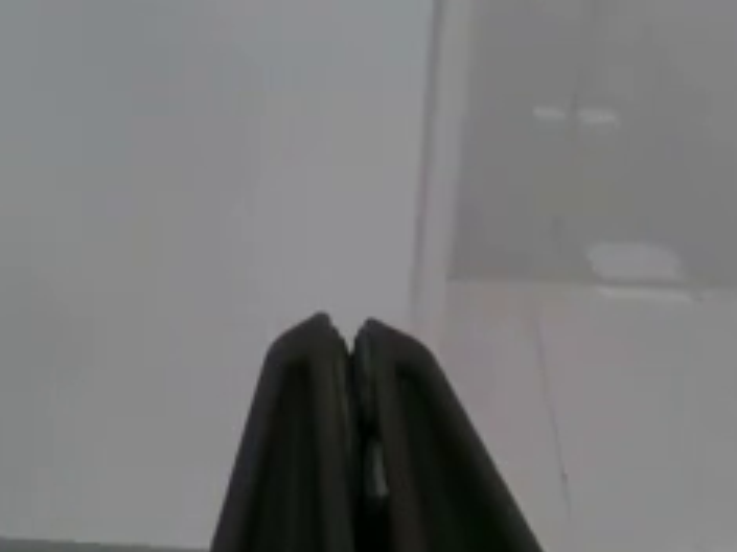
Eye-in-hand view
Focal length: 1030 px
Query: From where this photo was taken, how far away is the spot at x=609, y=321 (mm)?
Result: Looks like 1179 mm.
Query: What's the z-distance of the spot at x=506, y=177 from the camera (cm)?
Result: Close to 126.8 cm.
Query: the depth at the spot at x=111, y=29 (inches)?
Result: Approximately 22.1 in.
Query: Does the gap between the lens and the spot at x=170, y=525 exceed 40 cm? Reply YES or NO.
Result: YES.
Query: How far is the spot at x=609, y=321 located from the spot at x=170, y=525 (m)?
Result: Close to 0.603 m.
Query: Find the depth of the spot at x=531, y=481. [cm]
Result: It's 97.9 cm away.
